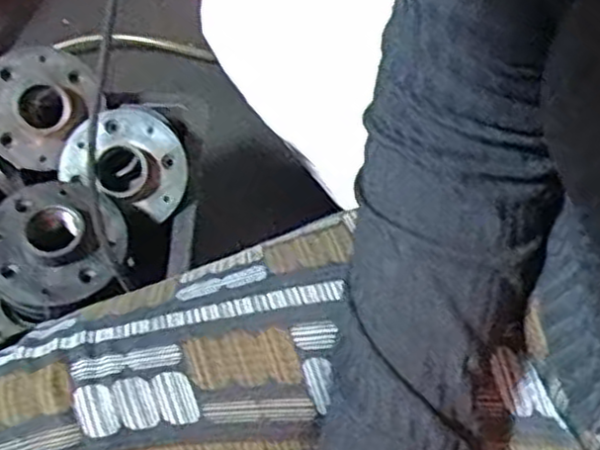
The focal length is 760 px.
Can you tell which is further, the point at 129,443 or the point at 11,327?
the point at 11,327

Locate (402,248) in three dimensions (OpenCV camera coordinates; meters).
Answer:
(0.047, 0.011, 0.350)

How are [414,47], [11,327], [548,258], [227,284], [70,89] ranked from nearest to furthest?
[414,47] → [548,258] → [227,284] → [11,327] → [70,89]

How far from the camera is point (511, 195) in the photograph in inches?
13.73

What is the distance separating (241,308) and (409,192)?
0.119m

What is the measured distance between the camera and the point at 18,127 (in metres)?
0.601

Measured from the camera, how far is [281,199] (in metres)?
0.825

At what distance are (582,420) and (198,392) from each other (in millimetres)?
185

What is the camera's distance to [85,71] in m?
0.621

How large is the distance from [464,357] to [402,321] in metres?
0.032

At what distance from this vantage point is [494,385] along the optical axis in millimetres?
402

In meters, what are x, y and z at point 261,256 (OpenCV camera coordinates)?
(-0.023, 0.019, 0.445)

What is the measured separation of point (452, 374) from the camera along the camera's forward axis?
1.155 feet

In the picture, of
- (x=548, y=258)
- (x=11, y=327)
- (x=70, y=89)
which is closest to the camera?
(x=548, y=258)

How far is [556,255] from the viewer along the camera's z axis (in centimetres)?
36.9

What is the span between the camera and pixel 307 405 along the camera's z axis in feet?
1.296

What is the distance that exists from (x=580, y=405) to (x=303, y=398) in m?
0.134

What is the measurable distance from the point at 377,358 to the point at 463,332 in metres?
0.042

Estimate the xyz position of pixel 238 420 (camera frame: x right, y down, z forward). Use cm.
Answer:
(-3.2, 10.1, 39.1)

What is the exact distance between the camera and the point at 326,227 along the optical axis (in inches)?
17.92

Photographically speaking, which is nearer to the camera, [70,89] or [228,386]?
[228,386]

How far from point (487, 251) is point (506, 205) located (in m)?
0.023

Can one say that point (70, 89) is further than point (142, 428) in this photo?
Yes
